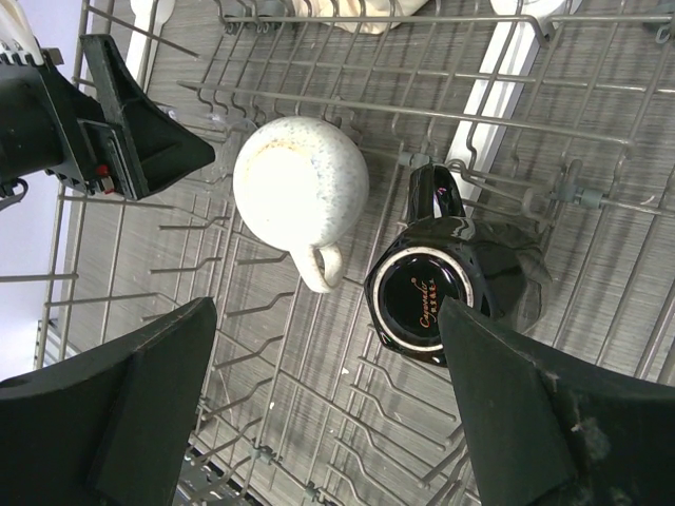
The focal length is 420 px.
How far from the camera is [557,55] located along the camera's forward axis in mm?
286

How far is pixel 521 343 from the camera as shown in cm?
9.9

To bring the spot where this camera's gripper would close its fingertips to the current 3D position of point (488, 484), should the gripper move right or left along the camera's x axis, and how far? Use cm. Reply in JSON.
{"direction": "right", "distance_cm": 4.2}

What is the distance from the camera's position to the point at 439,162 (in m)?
0.30

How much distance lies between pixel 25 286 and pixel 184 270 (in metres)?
0.44

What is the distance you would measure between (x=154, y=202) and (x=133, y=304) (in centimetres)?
15.4

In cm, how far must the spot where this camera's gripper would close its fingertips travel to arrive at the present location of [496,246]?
8.7

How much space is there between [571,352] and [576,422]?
257 millimetres

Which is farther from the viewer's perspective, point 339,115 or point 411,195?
point 339,115

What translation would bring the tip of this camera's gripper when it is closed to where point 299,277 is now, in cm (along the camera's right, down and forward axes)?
(-3.1, 0.2, 27.1)

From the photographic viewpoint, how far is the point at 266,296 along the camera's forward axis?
0.45 metres

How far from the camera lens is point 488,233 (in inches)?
7.55

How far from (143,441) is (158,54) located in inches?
23.16

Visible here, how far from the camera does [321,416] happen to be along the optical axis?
1.343 ft

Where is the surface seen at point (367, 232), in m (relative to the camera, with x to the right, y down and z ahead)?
(0.032, -0.023, 0.378)

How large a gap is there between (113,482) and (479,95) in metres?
0.31

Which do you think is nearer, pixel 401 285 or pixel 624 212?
pixel 401 285

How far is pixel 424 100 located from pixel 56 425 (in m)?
0.34

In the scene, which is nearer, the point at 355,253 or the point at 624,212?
the point at 624,212

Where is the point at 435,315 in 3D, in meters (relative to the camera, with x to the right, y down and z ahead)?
(0.045, 0.025, 0.182)

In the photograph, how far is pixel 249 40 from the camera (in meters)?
0.45

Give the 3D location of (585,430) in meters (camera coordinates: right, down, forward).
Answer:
(0.040, 0.027, 0.064)

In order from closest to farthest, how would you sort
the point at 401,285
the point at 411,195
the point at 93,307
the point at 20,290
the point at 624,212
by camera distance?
the point at 401,285 → the point at 411,195 → the point at 624,212 → the point at 93,307 → the point at 20,290

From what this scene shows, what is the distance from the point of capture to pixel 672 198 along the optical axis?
255mm

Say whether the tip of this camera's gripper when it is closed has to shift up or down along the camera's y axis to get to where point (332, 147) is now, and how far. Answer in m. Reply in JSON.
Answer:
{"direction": "up", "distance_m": 0.090}

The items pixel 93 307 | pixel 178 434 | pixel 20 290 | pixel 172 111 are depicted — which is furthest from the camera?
pixel 20 290

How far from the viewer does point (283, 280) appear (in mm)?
436
